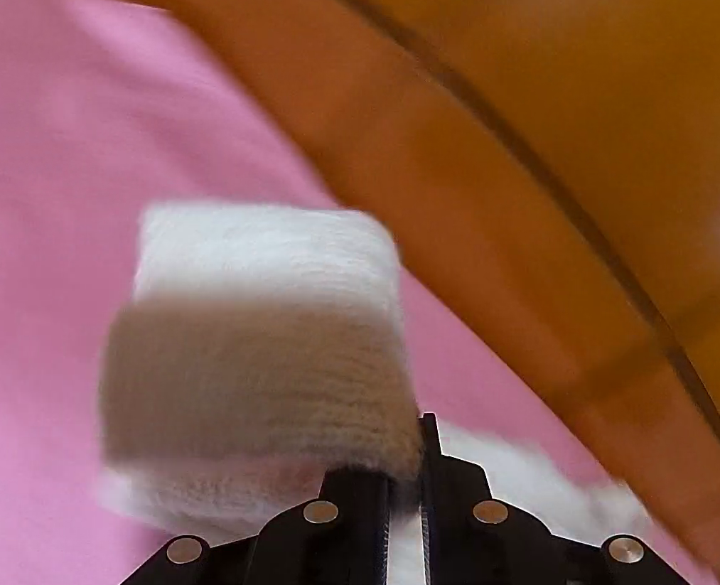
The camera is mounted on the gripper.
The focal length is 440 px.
Depth reading at the surface at x=711, y=350 (m)? Digits only. -> 0.384
Straight-line distance, the surface at x=669, y=48 to the surface at x=384, y=62 (m)? Digits only. -> 0.258
between the surface at x=340, y=563 and the surface at x=669, y=48 which is further from camera -> surface at x=669, y=48
